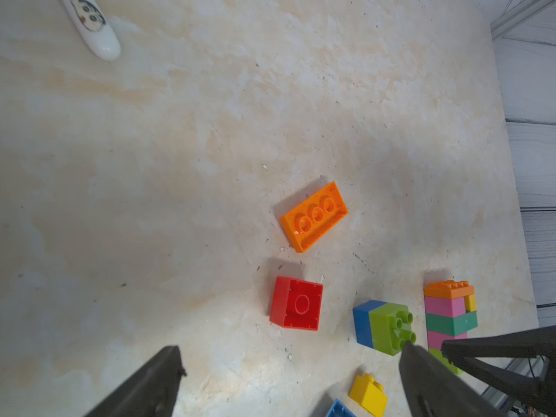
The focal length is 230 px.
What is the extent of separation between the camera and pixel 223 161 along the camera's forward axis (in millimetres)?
173

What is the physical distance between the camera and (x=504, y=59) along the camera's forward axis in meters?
0.567

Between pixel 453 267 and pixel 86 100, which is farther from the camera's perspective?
pixel 453 267

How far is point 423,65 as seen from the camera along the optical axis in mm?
361

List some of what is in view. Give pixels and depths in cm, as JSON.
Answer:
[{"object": "orange long brick", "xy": [312, 215], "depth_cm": 19.1}]

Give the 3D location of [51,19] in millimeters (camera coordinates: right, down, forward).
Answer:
(-122, -95, 136)

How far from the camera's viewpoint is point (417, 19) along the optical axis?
37.3 centimetres

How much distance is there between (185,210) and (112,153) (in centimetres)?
4.9

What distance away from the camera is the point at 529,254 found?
52.4cm

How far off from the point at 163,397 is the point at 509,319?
0.589m

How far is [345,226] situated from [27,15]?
244mm

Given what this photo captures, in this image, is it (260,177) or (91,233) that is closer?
(91,233)

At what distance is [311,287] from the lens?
0.553 ft

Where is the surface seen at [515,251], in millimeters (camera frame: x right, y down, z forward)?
(501, 85, 472)

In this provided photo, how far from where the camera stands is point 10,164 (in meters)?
0.118

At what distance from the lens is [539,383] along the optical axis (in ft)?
0.499

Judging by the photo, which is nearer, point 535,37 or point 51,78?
point 51,78

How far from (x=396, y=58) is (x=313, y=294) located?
0.323 m
